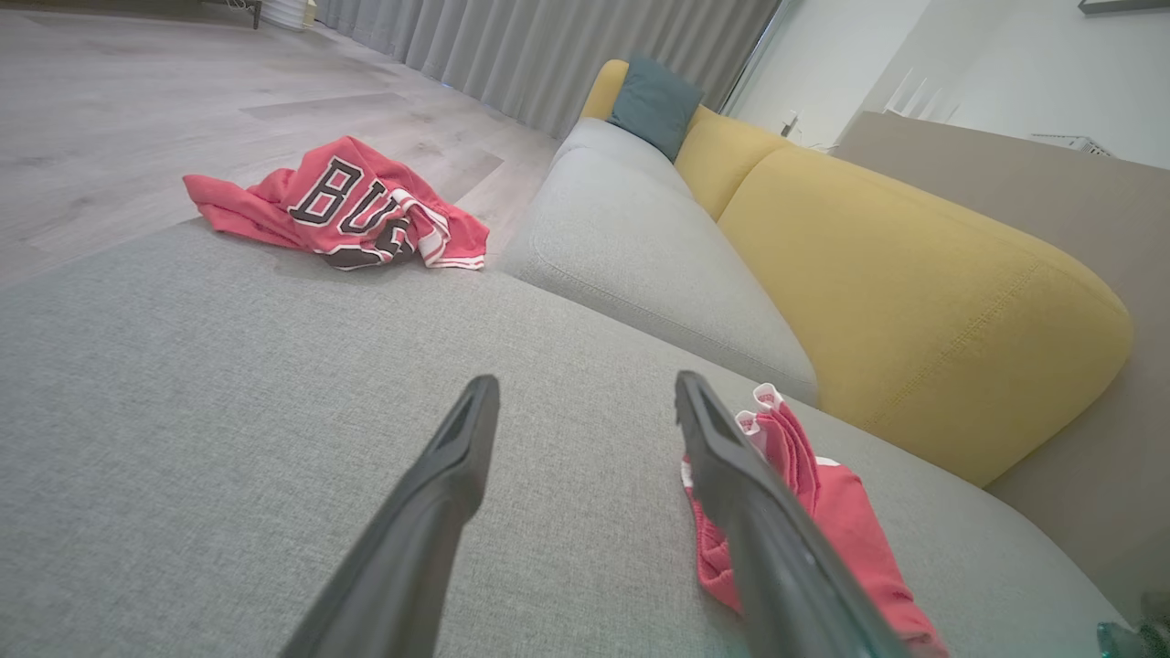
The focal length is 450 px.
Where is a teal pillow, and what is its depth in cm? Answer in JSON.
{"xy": [654, 105], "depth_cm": 249.1}
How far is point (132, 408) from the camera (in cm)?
19.3
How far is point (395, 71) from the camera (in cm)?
290.3
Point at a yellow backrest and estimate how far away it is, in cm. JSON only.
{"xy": [914, 312], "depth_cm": 67.8}
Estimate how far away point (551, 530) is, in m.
0.23
